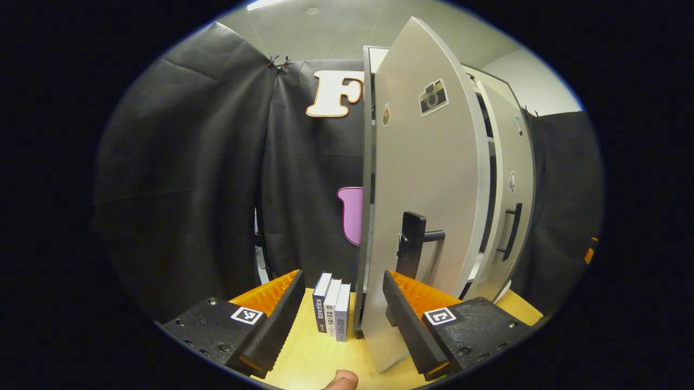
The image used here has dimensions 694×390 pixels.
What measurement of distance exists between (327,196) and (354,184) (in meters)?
0.13

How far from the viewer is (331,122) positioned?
25.94 inches

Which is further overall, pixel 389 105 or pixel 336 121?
pixel 336 121

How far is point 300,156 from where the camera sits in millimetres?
696

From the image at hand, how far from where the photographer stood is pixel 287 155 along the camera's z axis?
0.69m

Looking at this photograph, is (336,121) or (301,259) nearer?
(336,121)

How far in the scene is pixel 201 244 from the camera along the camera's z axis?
341 mm

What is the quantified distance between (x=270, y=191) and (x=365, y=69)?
61.3 centimetres

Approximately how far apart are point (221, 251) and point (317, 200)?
456 millimetres

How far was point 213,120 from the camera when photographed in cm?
35.5

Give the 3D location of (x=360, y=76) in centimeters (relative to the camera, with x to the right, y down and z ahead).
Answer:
(6.9, -63.2, 60.6)

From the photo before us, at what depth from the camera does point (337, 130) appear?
66.6 cm

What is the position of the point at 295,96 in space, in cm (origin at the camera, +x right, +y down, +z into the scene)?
(-23.2, -52.7, 64.6)

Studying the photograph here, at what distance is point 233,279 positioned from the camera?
454 millimetres

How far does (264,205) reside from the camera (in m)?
0.68

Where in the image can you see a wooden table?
(320, 357)

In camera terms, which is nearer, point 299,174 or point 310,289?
point 299,174

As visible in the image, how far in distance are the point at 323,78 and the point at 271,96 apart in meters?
0.26
